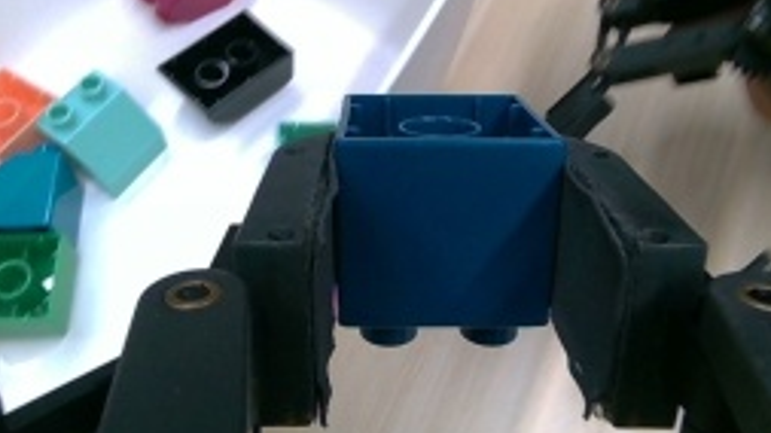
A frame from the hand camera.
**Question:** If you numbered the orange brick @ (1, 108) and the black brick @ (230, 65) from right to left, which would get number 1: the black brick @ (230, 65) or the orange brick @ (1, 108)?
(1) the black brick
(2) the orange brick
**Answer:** (1)

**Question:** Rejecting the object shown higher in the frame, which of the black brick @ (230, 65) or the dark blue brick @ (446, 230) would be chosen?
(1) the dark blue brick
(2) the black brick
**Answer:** (1)

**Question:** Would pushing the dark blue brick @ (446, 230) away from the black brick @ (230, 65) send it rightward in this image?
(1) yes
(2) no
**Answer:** (1)

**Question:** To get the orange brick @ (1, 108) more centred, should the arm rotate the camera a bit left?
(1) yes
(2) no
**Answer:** (1)

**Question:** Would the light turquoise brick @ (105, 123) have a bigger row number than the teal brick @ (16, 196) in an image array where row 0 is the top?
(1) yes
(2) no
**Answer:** (2)

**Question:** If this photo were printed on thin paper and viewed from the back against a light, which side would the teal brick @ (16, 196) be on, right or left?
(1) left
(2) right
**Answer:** (2)

